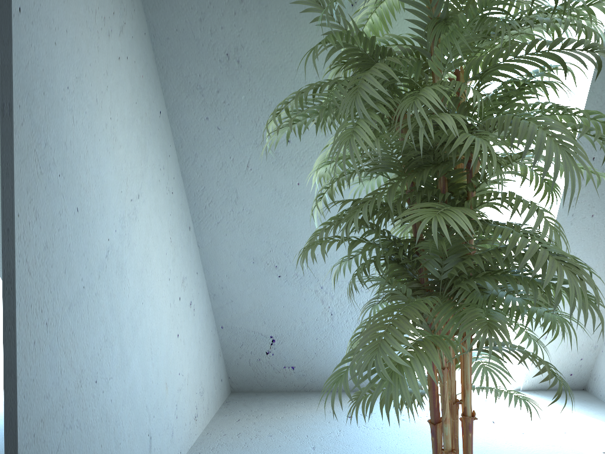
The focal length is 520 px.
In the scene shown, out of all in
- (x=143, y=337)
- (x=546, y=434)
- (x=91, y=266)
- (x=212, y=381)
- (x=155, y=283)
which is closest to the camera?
(x=91, y=266)

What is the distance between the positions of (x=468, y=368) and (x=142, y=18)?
1.73m

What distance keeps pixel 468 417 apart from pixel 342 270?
139 cm

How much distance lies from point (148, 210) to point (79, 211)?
1.77 feet

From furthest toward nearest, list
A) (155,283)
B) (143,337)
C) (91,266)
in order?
(155,283), (143,337), (91,266)

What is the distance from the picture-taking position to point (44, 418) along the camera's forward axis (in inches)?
51.1

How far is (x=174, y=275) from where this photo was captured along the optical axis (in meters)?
2.34

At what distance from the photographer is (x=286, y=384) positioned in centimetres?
334

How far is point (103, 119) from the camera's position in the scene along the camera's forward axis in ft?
5.50

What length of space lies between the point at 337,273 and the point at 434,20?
81 centimetres

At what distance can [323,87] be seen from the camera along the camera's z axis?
1.54 meters

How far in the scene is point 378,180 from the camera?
72.1 inches

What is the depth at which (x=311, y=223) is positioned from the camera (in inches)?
103

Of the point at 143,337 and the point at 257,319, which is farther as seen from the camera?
the point at 257,319

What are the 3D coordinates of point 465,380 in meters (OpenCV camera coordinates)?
(0.45, 0.42, 1.45)

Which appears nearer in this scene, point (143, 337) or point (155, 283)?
point (143, 337)

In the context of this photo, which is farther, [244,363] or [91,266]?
[244,363]

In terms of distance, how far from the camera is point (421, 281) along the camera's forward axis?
151 cm

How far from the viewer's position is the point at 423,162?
144cm

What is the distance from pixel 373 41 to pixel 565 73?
51 cm

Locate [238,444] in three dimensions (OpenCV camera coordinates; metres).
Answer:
(-0.31, 1.05, 2.52)

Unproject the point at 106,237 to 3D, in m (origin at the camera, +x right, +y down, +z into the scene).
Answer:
(-0.63, 0.03, 1.67)

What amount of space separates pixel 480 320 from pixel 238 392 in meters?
2.54
